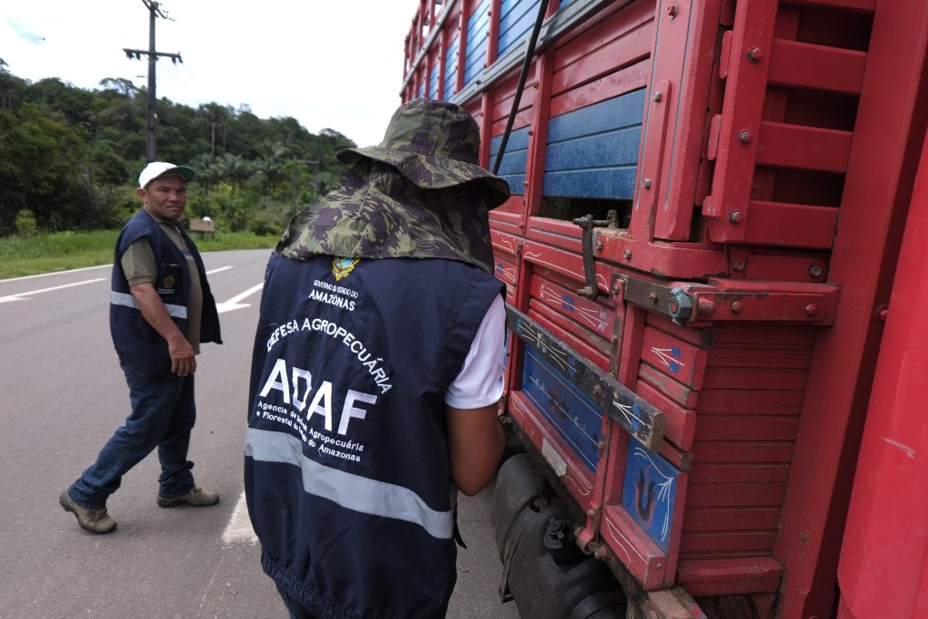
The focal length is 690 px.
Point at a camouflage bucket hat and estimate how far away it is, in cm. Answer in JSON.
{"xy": [391, 220], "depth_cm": 146.8}
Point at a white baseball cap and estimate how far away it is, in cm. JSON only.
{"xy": [164, 171], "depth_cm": 300.7}
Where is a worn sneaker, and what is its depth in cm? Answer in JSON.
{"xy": [190, 498], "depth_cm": 318.4}
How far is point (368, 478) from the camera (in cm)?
145.9
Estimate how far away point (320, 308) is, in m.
1.494
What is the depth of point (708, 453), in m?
1.577
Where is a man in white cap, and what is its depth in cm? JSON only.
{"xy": [153, 351], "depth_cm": 288.4}
